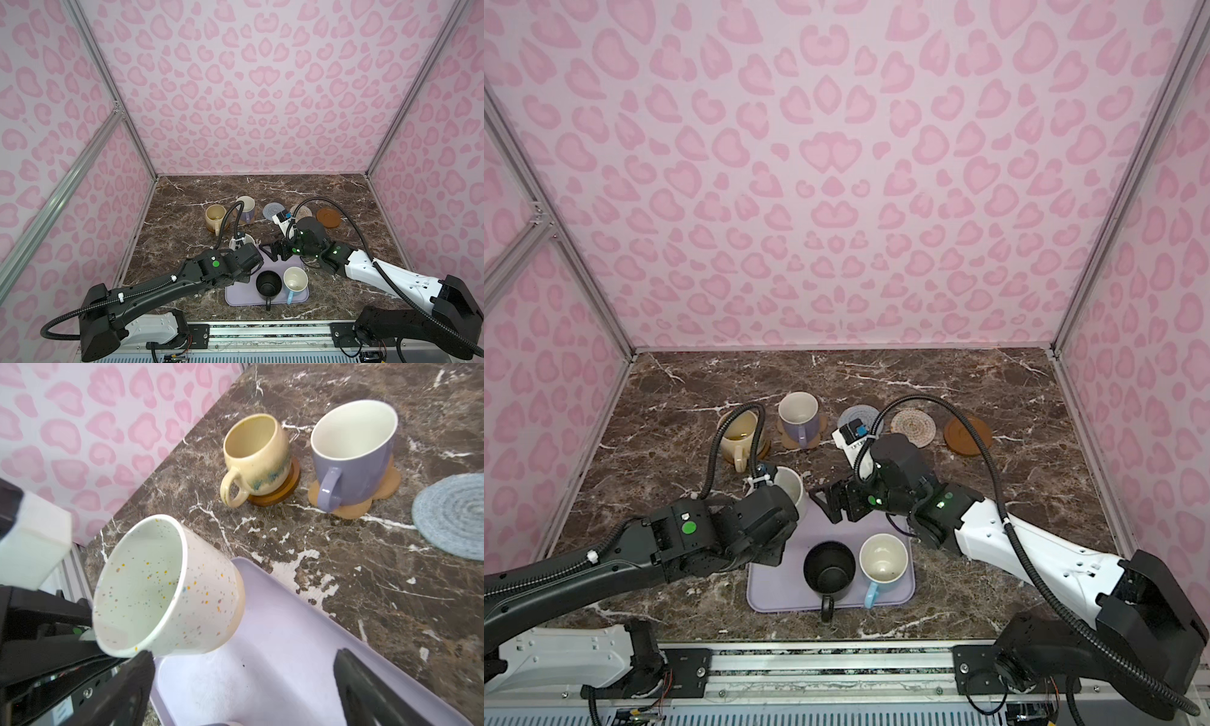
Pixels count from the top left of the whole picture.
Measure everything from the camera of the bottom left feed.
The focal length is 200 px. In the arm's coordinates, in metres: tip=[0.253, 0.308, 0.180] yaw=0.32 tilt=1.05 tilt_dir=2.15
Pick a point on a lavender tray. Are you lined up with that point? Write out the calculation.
Lavender tray: at (284, 646)
Going straight down, the gripper lands at: (301, 666)
Gap right in the image: about -0.017 m
Gap up in the image: about 0.021 m
Image right, in the arm's axes = (cos(yaw), sin(yaw)) = (cos(0.32), sin(0.32)) = (0.949, 0.315)
Image up, in the arm's axes = (-sin(yaw), cos(yaw)) = (-0.315, 0.949)
Move = gap right * image right + gap up * image up = -0.017 * (0.949, 0.315) + 0.021 * (-0.315, 0.949) = (-0.023, 0.015) m
New position = tip + move = (0.253, 0.308) + (-0.023, 0.015) = (0.230, 0.323) m
Distance to move = sqrt((-0.023)^2 + 0.015^2) = 0.027 m
Lined up (within 0.02 m)? 0.027 >= 0.02, so no
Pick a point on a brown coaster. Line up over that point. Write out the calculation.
Brown coaster: at (280, 491)
Going straight down, the gripper lands at: (301, 666)
Gap right in the image: about 0.005 m (measured in the arm's xy plane; from this camera angle, the point appears left of the landing spot)
Gap up in the image: about 0.237 m
Image right, in the arm's axes = (cos(yaw), sin(yaw)) = (cos(0.32), sin(0.32)) = (0.949, 0.315)
Image up, in the arm's axes = (-sin(yaw), cos(yaw)) = (-0.315, 0.949)
Move = gap right * image right + gap up * image up = 0.005 * (0.949, 0.315) + 0.237 * (-0.315, 0.949) = (-0.070, 0.226) m
New position = tip + move = (0.253, 0.308) + (-0.070, 0.226) = (0.183, 0.534) m
Distance to move = sqrt((-0.070)^2 + 0.226^2) = 0.237 m
Lined up before moving (within 0.02 m)? 0.237 >= 0.02, so no
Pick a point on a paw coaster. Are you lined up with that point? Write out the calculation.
Paw coaster: at (353, 508)
Going straight down, the gripper lands at: (301, 666)
Gap right in the image: about 0.099 m
Gap up in the image: about 0.176 m
Image right, in the arm's axes = (cos(yaw), sin(yaw)) = (cos(0.32), sin(0.32)) = (0.949, 0.315)
Image up, in the arm's axes = (-sin(yaw), cos(yaw)) = (-0.315, 0.949)
Move = gap right * image right + gap up * image up = 0.099 * (0.949, 0.315) + 0.176 * (-0.315, 0.949) = (0.039, 0.198) m
New position = tip + move = (0.253, 0.308) + (0.039, 0.198) = (0.292, 0.506) m
Distance to move = sqrt(0.039^2 + 0.198^2) = 0.202 m
Lined up (within 0.02 m)? 0.202 >= 0.02, so no
